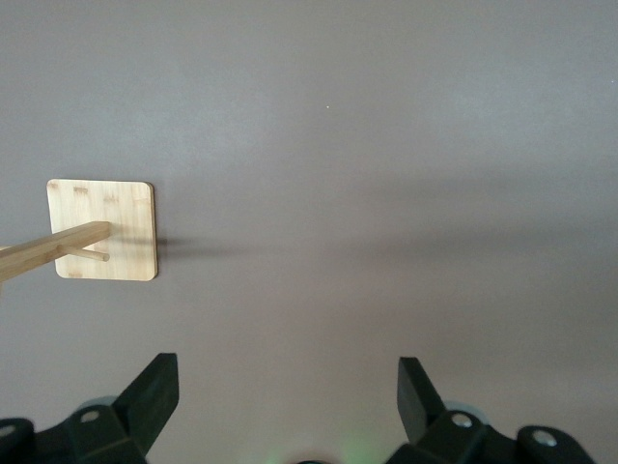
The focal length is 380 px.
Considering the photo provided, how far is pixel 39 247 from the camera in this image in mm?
422

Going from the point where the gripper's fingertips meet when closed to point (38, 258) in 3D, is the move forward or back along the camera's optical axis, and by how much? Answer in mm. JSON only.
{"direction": "forward", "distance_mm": 251}

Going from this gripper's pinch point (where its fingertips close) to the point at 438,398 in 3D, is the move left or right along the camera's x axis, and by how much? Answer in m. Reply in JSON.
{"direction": "right", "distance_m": 0.051}

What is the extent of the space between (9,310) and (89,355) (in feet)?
0.487

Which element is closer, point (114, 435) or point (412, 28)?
point (114, 435)

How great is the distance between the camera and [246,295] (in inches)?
24.68

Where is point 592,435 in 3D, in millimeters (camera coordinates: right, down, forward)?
(524, 372, 695)

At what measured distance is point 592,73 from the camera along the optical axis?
561 millimetres

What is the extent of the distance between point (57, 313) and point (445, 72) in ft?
2.420

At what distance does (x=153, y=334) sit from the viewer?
2.097 feet

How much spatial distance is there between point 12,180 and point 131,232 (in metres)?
0.201

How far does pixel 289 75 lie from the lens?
1.820ft

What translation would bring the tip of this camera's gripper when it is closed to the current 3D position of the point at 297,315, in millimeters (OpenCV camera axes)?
(-14, 72, 472)

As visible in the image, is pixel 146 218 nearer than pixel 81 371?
Yes

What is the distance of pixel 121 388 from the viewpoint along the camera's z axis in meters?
0.660

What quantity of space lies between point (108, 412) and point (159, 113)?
1.761 ft

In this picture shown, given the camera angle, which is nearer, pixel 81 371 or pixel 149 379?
pixel 149 379

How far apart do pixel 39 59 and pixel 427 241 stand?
64.9 cm

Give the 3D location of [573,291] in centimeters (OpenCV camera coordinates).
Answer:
(44.7, 9.4, 63.5)

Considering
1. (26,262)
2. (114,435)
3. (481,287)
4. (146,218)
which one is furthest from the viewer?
(481,287)

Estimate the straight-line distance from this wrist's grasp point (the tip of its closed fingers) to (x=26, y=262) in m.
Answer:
0.378

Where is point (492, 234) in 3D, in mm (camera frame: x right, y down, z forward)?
(297, -3, 611)

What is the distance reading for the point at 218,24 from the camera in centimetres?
53.8

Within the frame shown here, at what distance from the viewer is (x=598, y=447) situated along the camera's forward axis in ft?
2.297

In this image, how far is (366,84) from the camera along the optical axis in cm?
55.9

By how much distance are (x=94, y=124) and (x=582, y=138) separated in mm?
756

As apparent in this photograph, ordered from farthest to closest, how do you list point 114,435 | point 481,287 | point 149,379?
point 481,287
point 149,379
point 114,435
